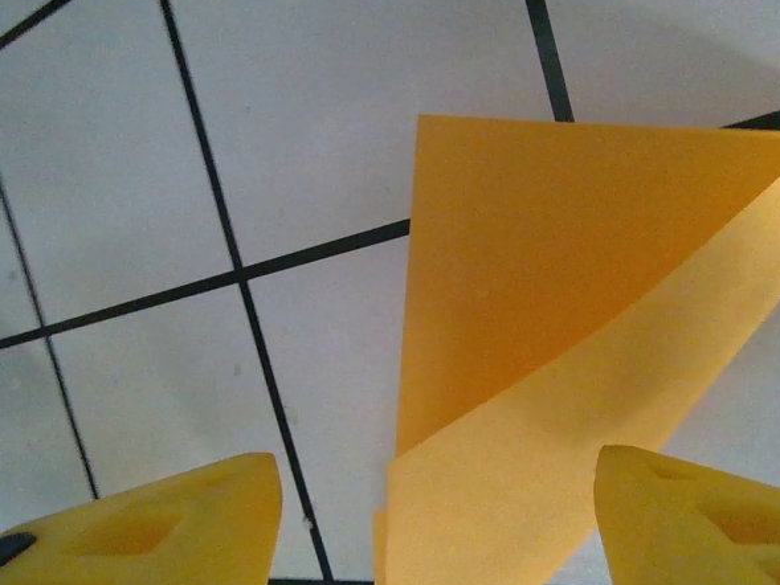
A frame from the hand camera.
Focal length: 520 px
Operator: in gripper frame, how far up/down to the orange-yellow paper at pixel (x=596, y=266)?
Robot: up 2.5 cm
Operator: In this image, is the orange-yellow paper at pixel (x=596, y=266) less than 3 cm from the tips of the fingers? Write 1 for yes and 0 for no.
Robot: 0
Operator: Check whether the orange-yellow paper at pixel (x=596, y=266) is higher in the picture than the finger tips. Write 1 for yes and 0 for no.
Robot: 1
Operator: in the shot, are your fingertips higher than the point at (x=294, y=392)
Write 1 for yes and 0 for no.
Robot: 0
